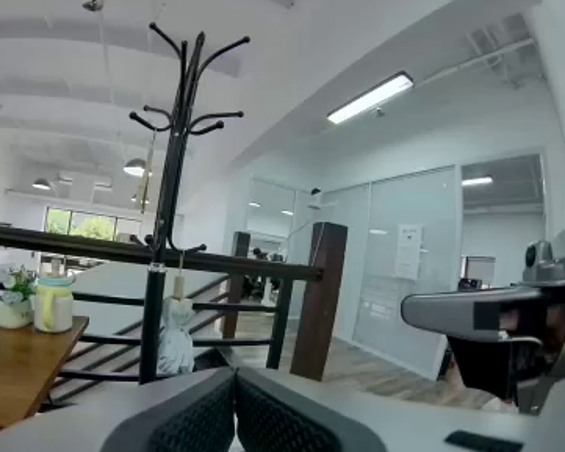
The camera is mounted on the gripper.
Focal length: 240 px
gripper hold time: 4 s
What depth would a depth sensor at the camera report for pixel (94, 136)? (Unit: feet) 13.1 feet.
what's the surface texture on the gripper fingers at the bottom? Dark, grid-like texture
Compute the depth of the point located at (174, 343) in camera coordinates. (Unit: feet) 1.8 feet.
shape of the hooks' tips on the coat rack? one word Rounded
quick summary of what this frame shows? A wrist or gripper camera view of a bright indoor space with a black coat rack, a dark railing with thick brown posts, a wooden tabletop on the left and glass panels at the back.
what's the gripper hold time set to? The gripper hold time is 4 s.
